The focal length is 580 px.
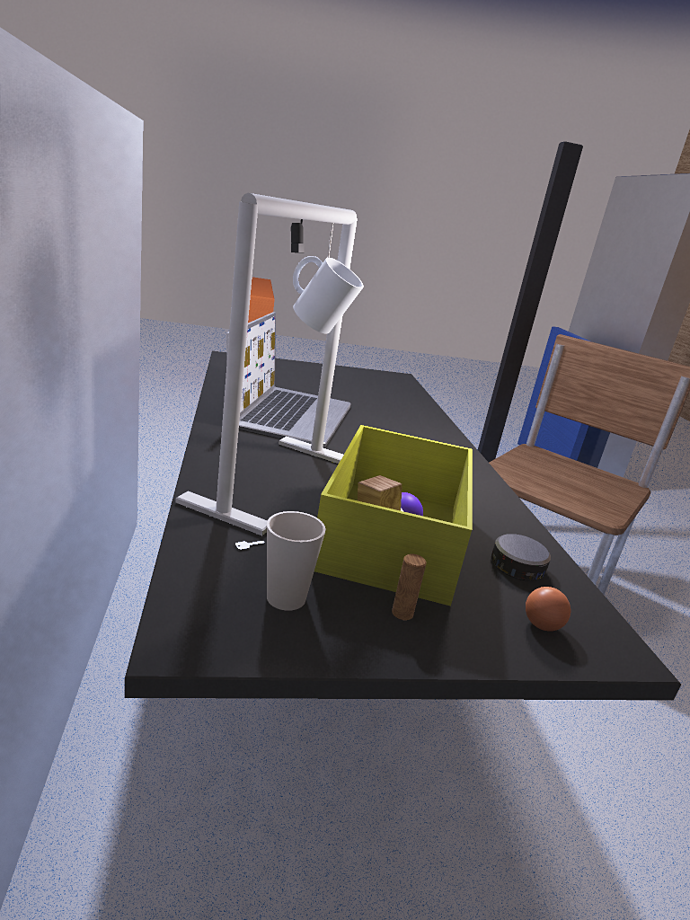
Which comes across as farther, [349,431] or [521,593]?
[349,431]

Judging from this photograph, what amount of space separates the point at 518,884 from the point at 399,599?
77.7cm

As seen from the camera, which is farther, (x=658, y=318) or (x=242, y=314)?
(x=658, y=318)

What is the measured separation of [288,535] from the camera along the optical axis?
2.441 feet

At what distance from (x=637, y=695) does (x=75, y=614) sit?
3.615 ft

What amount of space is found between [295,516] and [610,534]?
1.135 m

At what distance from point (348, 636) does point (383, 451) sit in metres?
0.417

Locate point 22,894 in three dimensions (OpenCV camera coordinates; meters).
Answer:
(-0.535, 0.722, 0.965)

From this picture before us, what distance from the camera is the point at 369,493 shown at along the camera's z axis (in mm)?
797

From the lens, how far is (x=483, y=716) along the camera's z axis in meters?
1.475

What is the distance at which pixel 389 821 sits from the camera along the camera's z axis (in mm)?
1180

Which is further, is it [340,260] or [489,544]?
[340,260]

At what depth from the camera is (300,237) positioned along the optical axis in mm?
868

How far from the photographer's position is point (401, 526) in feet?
2.488

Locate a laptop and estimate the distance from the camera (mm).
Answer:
(273, 402), 1413 mm

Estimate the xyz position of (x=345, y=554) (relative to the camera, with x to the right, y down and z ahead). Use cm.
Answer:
(0.1, 12.9, 79.1)

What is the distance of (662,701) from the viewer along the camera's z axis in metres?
1.628

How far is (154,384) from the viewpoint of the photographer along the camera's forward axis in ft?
11.288

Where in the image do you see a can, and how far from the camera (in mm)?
(520, 557), 866 mm
